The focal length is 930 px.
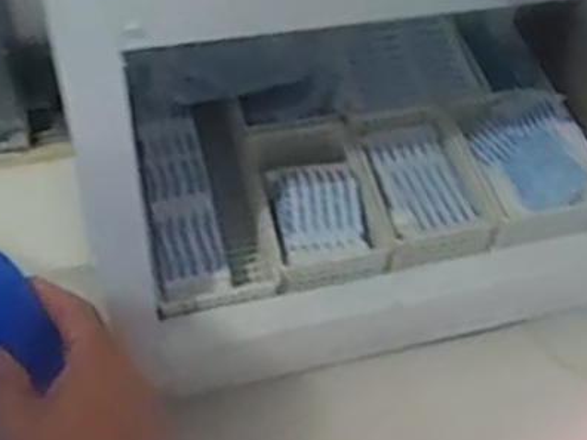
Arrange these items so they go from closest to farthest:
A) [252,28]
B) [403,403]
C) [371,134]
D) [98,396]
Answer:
[252,28]
[98,396]
[403,403]
[371,134]

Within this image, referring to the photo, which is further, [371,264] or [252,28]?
[371,264]

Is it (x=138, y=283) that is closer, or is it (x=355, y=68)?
(x=138, y=283)

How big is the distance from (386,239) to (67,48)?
0.287m

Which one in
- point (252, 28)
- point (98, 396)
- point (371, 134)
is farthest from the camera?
point (371, 134)

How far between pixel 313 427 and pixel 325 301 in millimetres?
76

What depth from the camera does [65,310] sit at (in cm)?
51.7

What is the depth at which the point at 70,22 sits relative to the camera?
375 millimetres

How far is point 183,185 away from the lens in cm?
63.3

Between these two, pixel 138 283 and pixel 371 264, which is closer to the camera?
pixel 138 283

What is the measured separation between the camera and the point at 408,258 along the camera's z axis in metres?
0.615

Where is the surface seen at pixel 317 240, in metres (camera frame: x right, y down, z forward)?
(0.017, 0.013, 0.620)

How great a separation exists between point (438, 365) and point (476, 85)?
22.0cm

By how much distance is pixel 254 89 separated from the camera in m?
0.684

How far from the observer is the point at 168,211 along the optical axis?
620 mm

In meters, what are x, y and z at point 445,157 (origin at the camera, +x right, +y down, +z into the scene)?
(0.110, -0.044, 0.663)

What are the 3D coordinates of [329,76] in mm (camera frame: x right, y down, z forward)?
(28, -109, 701)

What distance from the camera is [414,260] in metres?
0.614

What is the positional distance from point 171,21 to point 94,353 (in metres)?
0.193

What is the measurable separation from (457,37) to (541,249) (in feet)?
0.641

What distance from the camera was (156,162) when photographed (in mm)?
643

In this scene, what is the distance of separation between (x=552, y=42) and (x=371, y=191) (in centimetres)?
21.2

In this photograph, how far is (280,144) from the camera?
686 millimetres
